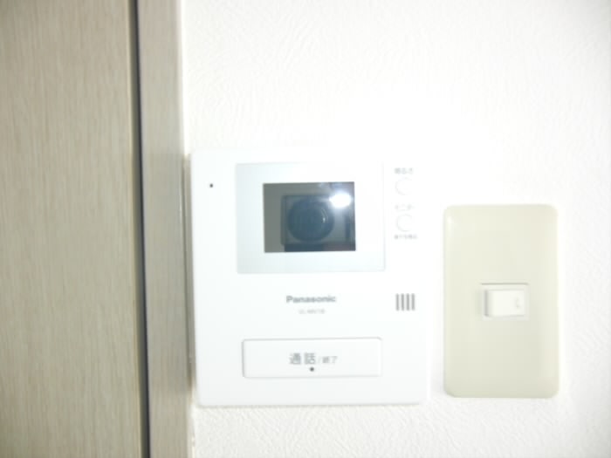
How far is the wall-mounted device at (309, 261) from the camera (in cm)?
24.9
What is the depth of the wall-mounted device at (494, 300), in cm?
25.7
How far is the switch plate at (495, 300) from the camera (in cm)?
25.7
